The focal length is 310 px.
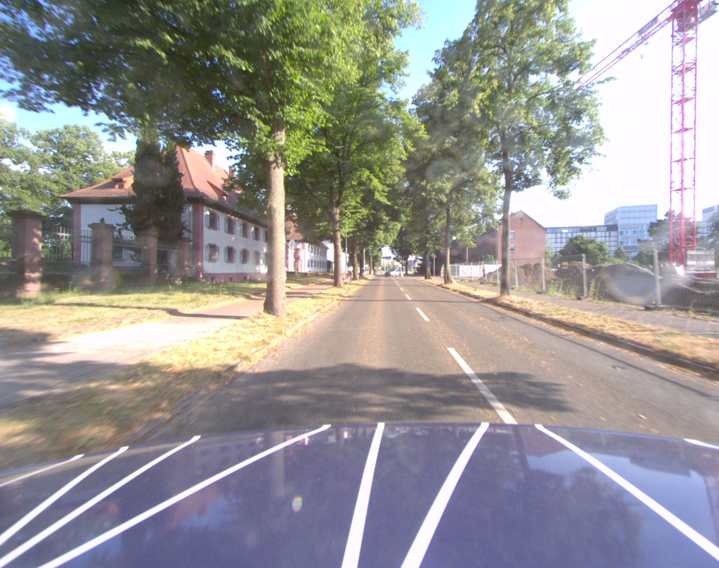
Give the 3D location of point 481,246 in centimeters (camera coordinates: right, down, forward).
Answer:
(2792, -855, 6750)

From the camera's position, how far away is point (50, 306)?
10611 mm

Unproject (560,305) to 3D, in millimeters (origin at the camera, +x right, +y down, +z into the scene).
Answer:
(8439, 903, 12313)

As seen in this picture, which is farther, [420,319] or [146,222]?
[146,222]

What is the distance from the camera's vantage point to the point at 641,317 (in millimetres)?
9093

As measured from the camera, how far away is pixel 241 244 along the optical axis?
111 feet

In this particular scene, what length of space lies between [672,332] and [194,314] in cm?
1348

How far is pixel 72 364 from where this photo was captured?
5522 mm

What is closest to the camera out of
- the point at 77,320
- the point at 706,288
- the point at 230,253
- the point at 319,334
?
the point at 319,334

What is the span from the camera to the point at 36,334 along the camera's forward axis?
7.03 metres

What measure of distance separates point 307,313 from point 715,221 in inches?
4306

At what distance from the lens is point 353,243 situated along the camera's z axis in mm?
32624

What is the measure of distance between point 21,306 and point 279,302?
9886mm

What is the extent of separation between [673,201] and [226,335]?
215 ft

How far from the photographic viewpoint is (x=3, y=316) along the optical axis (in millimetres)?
9294

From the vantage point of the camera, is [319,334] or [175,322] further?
[175,322]

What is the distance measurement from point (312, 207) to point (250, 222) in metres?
18.9

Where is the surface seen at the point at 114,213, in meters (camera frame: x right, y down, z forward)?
(-20.21, -5.91, 26.89)

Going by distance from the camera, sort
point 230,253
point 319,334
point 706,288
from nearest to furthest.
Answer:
point 319,334, point 706,288, point 230,253

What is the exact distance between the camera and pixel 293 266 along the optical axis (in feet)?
173

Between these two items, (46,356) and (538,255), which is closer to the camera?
(46,356)

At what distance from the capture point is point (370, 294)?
18.7 meters

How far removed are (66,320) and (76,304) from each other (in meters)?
4.12
